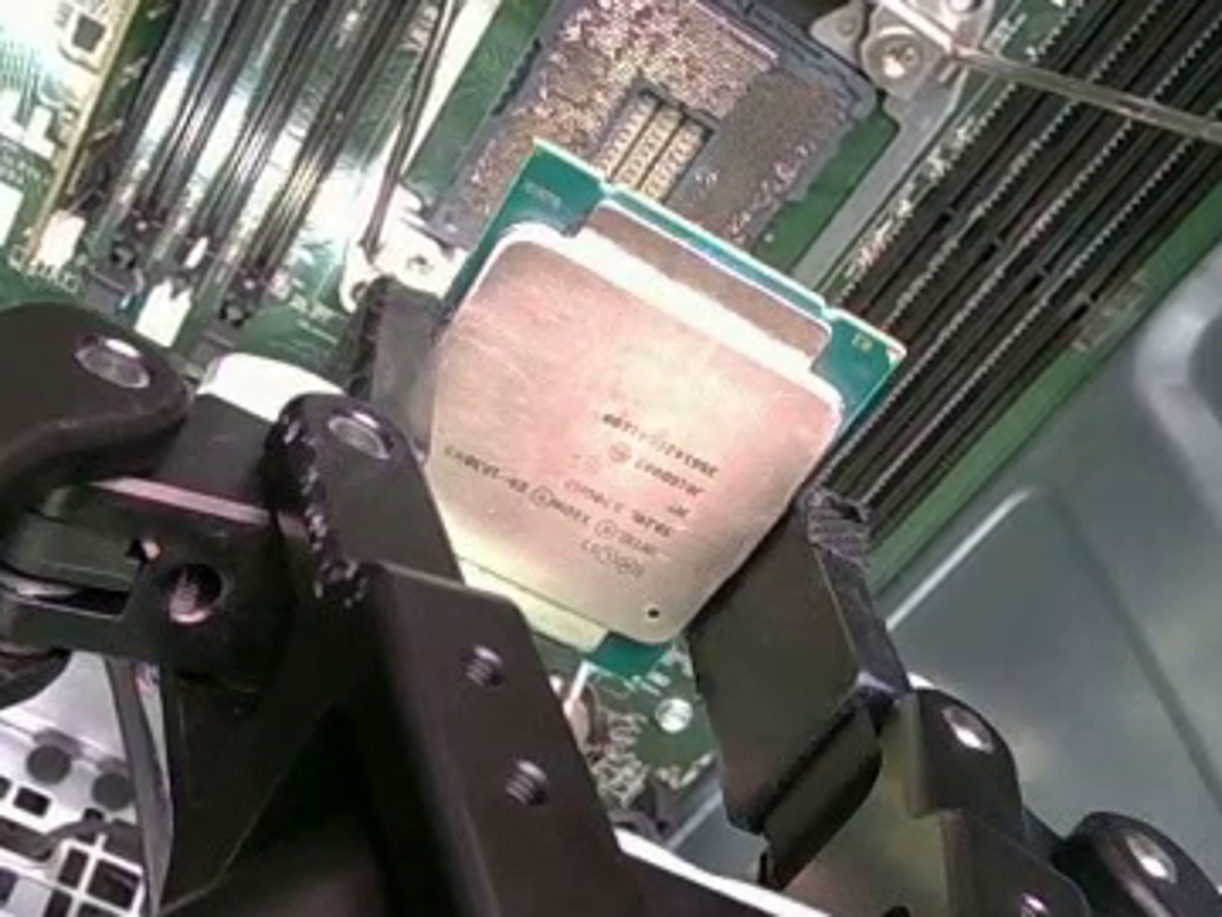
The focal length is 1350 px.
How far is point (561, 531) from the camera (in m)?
0.15
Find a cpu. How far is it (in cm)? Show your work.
Pixel: (643, 419)
Edges: (438, 319), (778, 518)
Size in pixels = sqrt((778 - 438)**2 + (518 - 319)**2) = 394 px
True size ~ 4.3 cm
Distance from the camera = focal length * true size / size in pixels = 1350 * 4.3 / 394 = 14.7 cm
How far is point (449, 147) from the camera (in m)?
0.22
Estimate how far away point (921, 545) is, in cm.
26.2
